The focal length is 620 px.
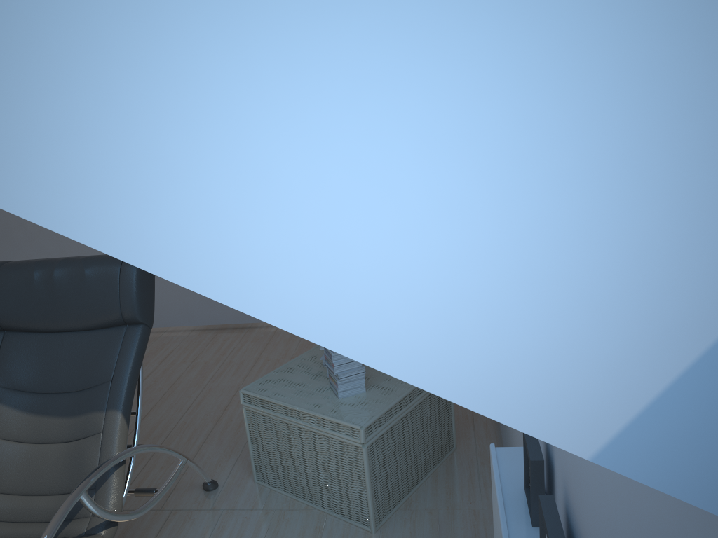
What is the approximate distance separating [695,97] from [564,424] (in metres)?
0.21

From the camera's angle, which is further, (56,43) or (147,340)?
(147,340)

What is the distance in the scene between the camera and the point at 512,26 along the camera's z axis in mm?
343

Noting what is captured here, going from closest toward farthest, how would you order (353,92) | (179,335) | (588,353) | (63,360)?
(353,92)
(588,353)
(63,360)
(179,335)

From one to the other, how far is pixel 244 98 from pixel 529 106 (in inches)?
6.6

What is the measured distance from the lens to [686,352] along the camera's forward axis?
38 centimetres

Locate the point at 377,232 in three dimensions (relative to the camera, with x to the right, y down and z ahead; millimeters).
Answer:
(12, -23, 386)

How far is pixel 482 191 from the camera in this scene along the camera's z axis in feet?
1.22

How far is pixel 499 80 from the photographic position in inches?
13.8

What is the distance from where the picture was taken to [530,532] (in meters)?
1.45

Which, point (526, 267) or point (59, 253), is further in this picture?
point (59, 253)

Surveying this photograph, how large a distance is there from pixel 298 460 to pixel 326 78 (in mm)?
2663

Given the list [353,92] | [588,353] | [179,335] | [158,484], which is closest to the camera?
[353,92]

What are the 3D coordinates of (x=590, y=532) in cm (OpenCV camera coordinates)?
(39, 45, 106)

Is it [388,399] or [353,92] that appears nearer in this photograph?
[353,92]

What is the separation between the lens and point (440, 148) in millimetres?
367

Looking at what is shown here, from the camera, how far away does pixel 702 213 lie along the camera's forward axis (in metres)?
0.36

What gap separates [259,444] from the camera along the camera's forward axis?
2976 millimetres

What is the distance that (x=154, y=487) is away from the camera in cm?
313

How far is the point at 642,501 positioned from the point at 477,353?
473mm

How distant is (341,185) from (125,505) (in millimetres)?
3093

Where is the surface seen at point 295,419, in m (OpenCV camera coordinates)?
(-0.28, 0.67, 2.75)

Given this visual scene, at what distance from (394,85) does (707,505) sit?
342 mm
